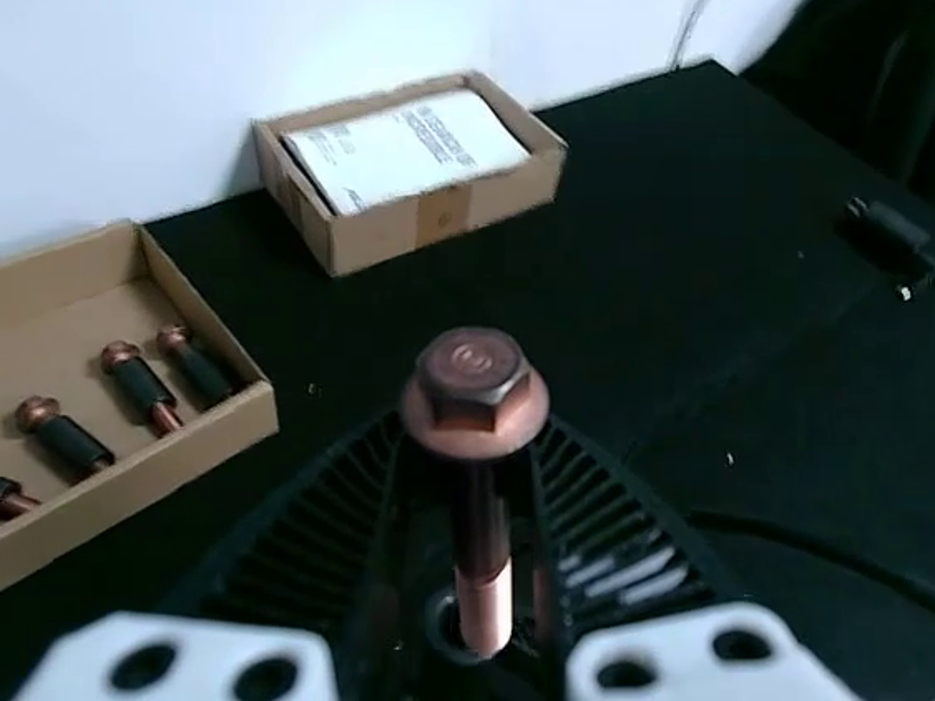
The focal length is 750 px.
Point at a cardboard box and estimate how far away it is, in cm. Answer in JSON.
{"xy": [356, 241], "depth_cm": 44.8}
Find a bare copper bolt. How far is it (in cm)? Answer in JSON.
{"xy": [474, 407], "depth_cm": 10.7}
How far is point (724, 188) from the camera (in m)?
0.584
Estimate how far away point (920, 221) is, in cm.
60.3
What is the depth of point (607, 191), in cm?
55.6
